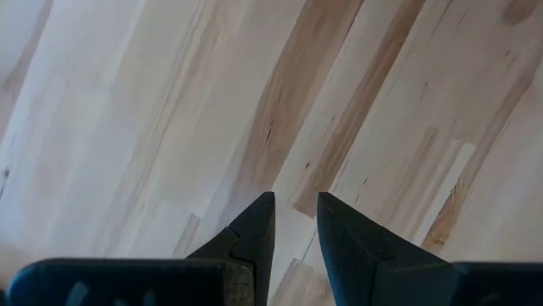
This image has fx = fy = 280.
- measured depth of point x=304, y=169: 24.3 centimeters.
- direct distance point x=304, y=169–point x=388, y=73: 10.6 centimeters.
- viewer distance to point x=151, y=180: 26.4 centimeters.
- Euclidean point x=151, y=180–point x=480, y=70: 29.7 centimeters.
